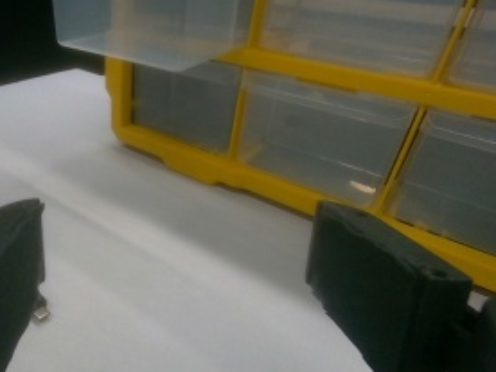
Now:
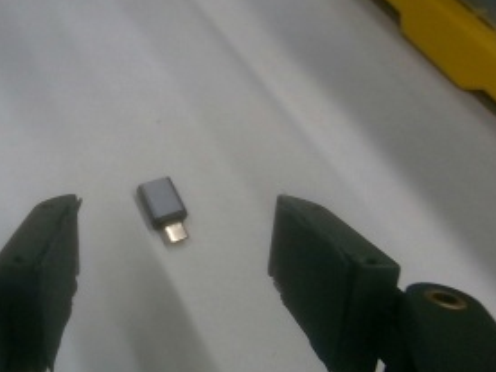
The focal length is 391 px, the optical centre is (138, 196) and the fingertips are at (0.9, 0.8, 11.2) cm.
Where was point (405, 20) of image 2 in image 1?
[166, 160]
